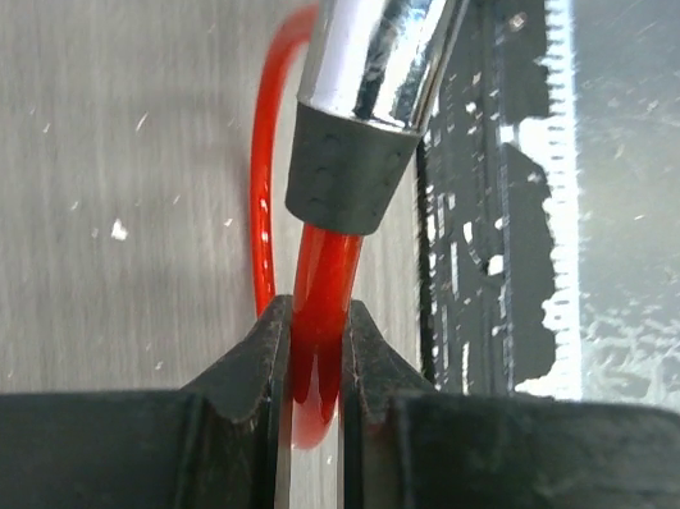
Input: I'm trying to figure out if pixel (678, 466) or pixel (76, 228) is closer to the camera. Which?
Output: pixel (678, 466)
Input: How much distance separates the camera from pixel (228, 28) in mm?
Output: 301 millimeters
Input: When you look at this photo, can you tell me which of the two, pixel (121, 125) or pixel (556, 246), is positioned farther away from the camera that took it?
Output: pixel (556, 246)
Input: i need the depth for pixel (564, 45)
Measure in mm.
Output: 384 millimeters
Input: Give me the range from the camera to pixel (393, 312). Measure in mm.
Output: 346 millimeters
